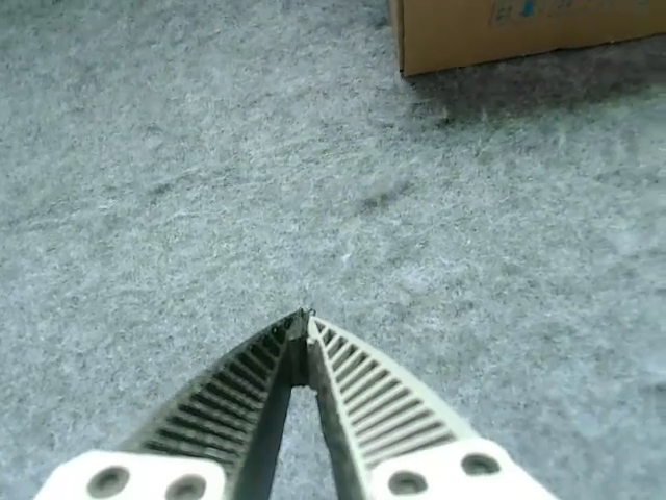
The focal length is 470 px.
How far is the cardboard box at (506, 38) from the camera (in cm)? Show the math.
True size: about 10.2 cm
Edges: (396, 38), (641, 38)
Apparent size = 641 - 396 = 245 px
Distance from the camera = focal length * true size / apparent size = 470 * 10.2 / 245 = 19.6 cm
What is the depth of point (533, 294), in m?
0.164
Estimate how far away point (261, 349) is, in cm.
11.1
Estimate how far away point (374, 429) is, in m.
0.088
